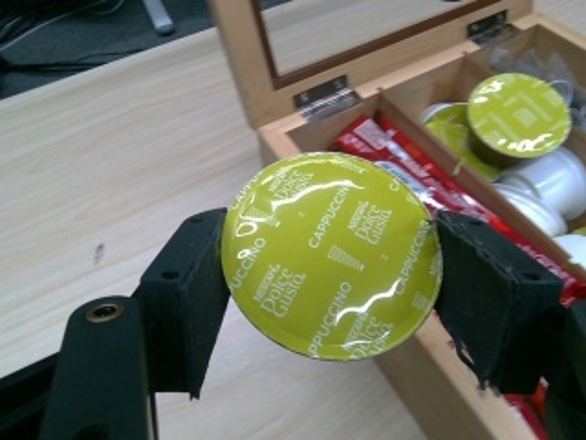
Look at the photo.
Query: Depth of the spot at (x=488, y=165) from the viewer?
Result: Relative to the camera, the spot at (x=488, y=165) sits at a depth of 232 mm.
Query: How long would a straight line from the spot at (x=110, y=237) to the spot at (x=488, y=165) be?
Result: The distance separating the spot at (x=110, y=237) and the spot at (x=488, y=165) is roughly 252 mm.
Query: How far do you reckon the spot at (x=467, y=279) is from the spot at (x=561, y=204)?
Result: A straight line from the spot at (x=467, y=279) to the spot at (x=561, y=204) would be 178 mm long.
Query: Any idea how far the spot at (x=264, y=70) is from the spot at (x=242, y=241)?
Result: Going straight from the spot at (x=264, y=70) to the spot at (x=242, y=241) covers 158 mm.
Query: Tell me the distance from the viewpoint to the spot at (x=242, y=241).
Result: In this image, the depth of the spot at (x=242, y=241) is roughly 87 mm.
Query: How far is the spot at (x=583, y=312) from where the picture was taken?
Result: Measured from the camera, the spot at (x=583, y=312) is 64 mm away.
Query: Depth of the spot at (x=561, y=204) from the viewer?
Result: In this image, the depth of the spot at (x=561, y=204) is roughly 216 mm.
